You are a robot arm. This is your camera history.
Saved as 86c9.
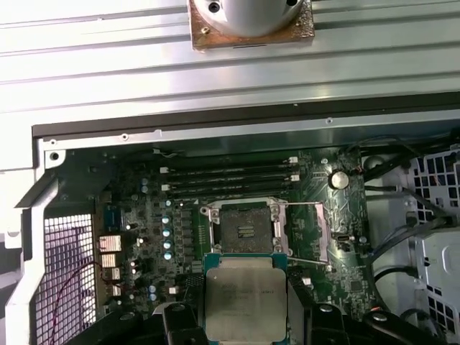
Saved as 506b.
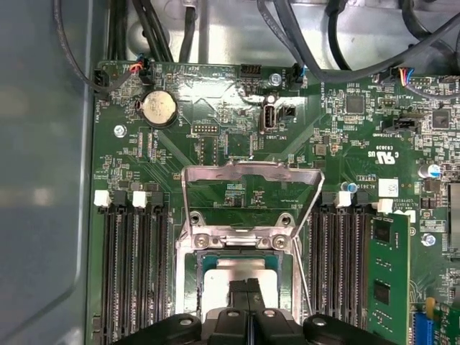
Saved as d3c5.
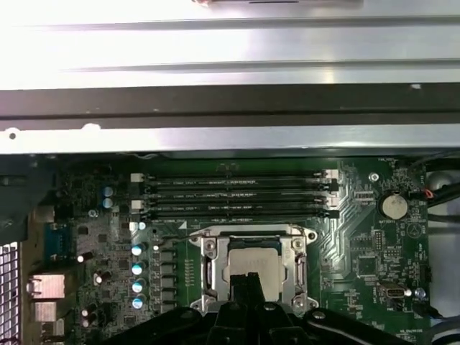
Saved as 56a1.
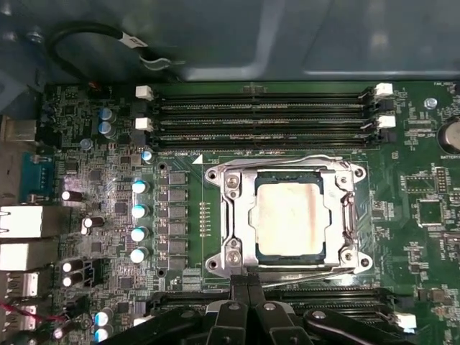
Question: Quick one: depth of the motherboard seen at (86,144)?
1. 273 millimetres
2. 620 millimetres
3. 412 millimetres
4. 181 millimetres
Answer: 4

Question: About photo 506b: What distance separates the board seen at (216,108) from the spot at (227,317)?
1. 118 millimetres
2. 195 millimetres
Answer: 1

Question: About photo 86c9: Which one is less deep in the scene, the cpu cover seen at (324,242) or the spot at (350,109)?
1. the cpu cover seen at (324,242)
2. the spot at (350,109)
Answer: 2

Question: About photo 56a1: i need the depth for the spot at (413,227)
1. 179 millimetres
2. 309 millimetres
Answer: 1

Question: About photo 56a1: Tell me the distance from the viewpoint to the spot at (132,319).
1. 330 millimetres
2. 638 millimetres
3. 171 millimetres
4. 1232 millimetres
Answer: 3

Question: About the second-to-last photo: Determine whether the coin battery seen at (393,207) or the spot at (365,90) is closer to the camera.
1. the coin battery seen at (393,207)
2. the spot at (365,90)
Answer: 2

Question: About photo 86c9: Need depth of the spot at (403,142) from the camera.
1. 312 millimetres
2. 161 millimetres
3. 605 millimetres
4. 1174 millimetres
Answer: 1

